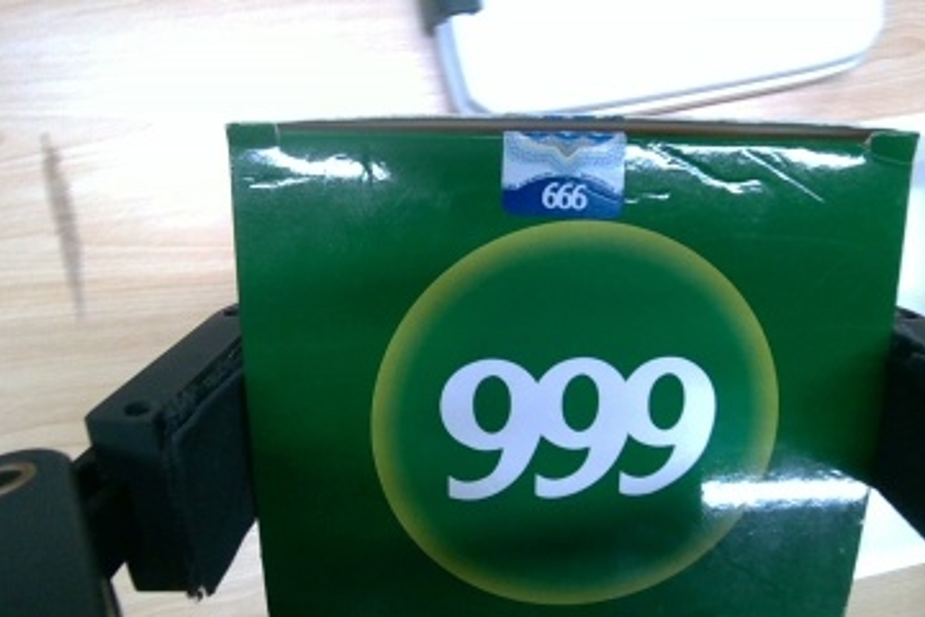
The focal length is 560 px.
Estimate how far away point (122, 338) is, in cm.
29.6
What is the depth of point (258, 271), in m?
0.069
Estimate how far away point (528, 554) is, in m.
0.077
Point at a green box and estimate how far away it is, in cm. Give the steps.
Pixel: (569, 304)
Endpoints: (247, 367), (882, 367)
Apparent size = 882 - 247 = 635 px
Actual size ~ 8.6 cm
Depth = focal length * actual size / apparent size = 560 * 8.6 / 635 = 7.6 cm
